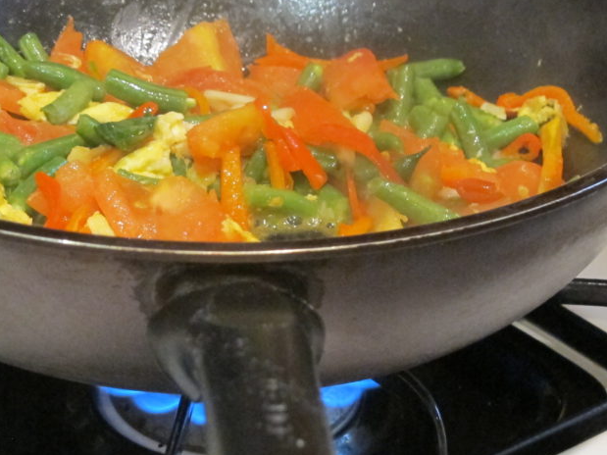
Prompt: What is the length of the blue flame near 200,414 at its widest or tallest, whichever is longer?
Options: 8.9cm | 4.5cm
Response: 8.9cm

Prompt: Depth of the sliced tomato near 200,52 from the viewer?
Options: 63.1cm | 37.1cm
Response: 63.1cm

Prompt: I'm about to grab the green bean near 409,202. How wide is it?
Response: 0.9cm

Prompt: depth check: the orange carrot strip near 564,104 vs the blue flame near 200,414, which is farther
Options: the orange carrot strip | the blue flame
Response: the orange carrot strip

